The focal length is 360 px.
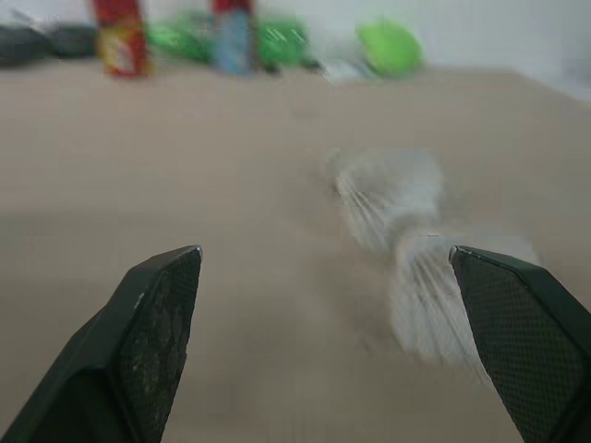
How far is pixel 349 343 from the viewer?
149mm

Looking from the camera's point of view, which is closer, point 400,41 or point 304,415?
point 304,415

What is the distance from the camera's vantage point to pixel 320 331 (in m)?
0.153

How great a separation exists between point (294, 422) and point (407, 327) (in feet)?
0.230

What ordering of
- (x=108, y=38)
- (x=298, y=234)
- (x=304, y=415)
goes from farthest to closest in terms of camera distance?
(x=108, y=38), (x=298, y=234), (x=304, y=415)

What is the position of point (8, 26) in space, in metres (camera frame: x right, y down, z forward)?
(-0.428, -0.294, 0.527)

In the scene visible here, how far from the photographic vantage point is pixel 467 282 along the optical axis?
95 mm

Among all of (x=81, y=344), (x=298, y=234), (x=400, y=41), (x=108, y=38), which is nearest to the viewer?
(x=81, y=344)

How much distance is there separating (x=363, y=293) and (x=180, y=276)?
109 millimetres

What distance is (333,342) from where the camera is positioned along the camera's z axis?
149 mm

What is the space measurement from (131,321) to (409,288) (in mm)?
132

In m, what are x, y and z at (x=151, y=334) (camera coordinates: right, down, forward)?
(-0.027, 0.020, 0.067)

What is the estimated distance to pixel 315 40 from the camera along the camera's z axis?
575 millimetres

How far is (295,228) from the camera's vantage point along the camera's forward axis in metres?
0.218

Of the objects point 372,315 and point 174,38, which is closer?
point 372,315

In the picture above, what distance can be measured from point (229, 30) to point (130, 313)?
1.581 ft

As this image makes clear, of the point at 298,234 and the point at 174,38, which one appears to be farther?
the point at 174,38

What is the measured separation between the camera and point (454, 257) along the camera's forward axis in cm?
10.3

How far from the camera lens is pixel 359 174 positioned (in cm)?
22.6

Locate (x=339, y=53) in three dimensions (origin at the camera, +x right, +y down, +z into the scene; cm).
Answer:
(6.8, -28.2, 58.8)

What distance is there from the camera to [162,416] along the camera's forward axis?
70mm

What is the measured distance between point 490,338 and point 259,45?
539mm

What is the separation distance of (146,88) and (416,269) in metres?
0.415
